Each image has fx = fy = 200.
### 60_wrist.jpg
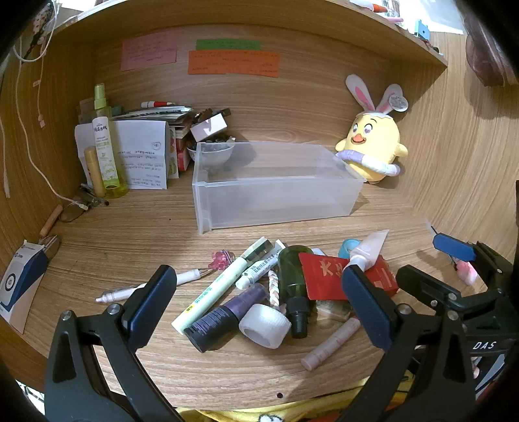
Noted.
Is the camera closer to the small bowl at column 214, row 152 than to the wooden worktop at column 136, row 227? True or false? False
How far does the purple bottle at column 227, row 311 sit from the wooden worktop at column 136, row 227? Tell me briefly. My estimate is 0.199m.
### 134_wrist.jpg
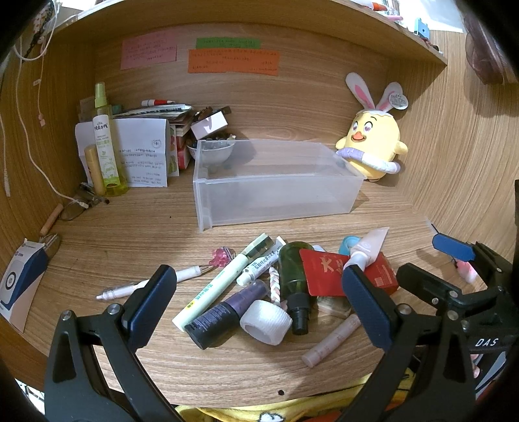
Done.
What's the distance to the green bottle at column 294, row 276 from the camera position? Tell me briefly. It's roughly 0.173m from the lens.
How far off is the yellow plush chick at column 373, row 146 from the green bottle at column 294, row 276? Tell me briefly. The distance is about 0.359m.
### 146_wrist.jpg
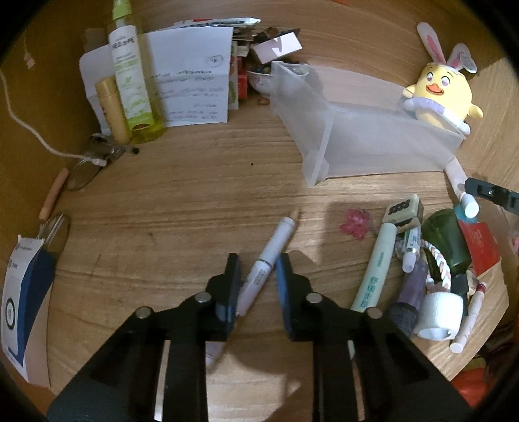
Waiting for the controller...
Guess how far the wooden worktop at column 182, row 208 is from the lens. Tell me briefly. I'd say 0.158m.
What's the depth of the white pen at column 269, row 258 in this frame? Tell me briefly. About 0.124m from the camera.
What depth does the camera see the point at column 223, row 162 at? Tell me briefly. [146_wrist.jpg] Its depth is about 0.194m.
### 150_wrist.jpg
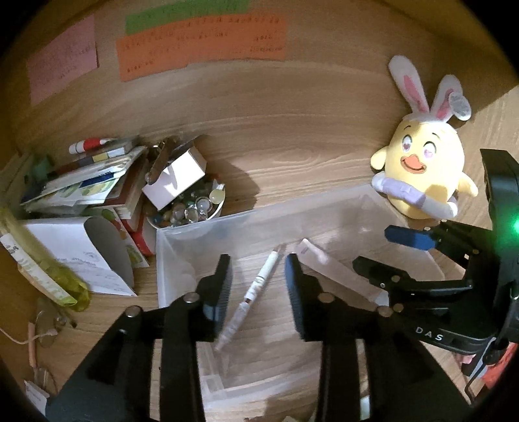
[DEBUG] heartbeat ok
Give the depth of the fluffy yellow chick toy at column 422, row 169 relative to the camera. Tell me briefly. Somewhere near 0.219m.
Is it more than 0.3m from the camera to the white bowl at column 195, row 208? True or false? False
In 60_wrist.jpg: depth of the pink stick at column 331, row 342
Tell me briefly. Maybe 0.141m.
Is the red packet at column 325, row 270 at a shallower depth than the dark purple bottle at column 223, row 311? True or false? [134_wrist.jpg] False
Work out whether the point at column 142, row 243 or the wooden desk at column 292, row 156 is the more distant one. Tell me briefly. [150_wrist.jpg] The farther one is the wooden desk at column 292, row 156.
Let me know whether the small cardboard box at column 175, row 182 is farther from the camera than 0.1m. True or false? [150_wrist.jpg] True
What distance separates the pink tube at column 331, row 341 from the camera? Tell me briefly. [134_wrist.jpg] It's 0.141m away.
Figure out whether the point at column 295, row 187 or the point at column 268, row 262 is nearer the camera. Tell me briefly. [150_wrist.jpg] The point at column 268, row 262.
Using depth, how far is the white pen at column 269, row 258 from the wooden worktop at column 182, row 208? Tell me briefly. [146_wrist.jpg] That's roughly 0.085m.
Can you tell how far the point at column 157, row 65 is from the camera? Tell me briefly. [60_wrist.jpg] It's about 0.325m away.
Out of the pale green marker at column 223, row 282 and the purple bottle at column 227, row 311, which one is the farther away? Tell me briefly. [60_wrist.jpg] The pale green marker, by depth.
